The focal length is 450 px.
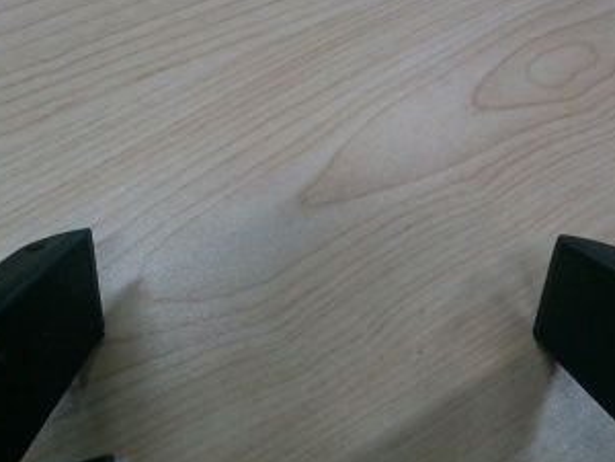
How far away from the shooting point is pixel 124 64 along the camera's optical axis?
0.126 m

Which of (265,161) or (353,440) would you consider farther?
(265,161)

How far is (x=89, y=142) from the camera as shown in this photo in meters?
0.114

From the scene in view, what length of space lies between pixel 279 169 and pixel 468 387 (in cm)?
6.6

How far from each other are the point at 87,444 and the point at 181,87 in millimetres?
92

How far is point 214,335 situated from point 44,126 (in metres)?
0.075

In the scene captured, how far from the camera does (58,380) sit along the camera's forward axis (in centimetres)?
7.0

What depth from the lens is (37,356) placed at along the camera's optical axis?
6.5 cm

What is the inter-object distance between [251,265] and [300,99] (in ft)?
0.165

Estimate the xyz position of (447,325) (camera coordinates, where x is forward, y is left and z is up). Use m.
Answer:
(0.100, -0.031, -0.021)

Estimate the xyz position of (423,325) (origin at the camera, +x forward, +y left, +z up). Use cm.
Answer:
(10.0, -2.5, -2.1)

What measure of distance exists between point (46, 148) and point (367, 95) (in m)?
0.088

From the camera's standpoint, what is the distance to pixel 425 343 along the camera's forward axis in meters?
0.098

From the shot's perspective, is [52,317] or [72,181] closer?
[52,317]

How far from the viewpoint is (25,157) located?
0.111 meters

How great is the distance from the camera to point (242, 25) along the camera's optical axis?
0.441 ft

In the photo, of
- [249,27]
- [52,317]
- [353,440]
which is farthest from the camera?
[249,27]

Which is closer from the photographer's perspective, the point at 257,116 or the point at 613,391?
the point at 613,391

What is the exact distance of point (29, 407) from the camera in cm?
6.3

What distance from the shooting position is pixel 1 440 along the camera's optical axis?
57 millimetres

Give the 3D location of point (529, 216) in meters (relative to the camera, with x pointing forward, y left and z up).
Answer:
(0.113, -0.054, 0.004)

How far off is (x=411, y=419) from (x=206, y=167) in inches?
2.97

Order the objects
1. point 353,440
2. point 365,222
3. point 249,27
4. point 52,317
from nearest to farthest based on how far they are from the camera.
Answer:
point 52,317, point 353,440, point 365,222, point 249,27
